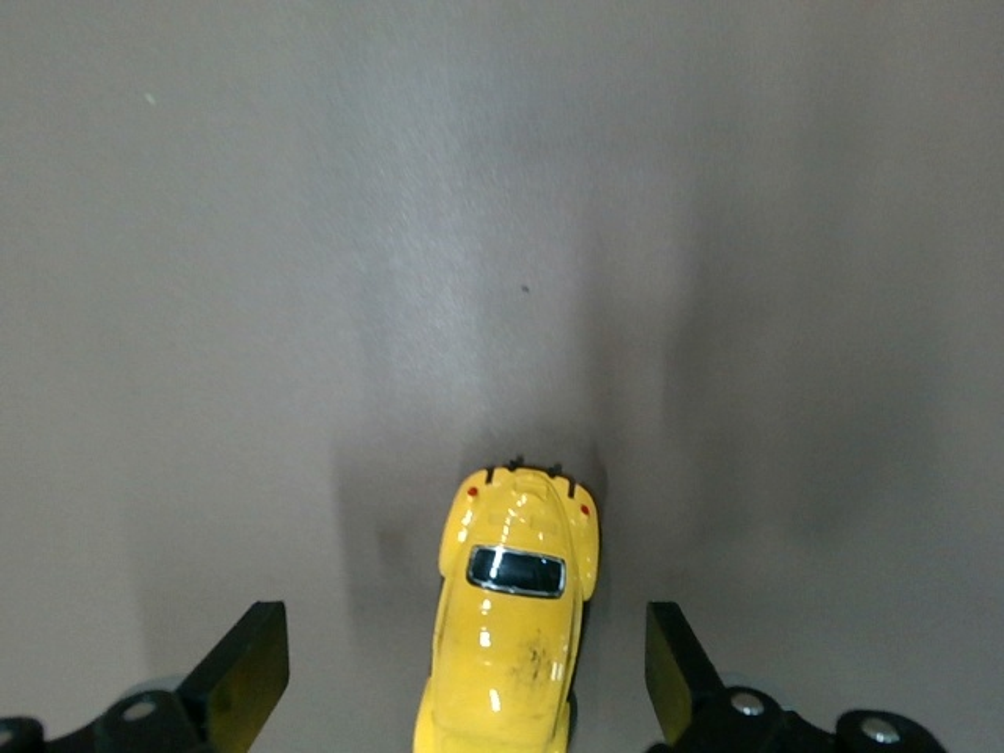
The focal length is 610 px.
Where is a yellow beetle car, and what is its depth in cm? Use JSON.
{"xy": [521, 534], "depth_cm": 16.3}
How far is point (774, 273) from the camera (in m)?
0.171
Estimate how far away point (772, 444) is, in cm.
17.9
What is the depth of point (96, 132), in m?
0.180
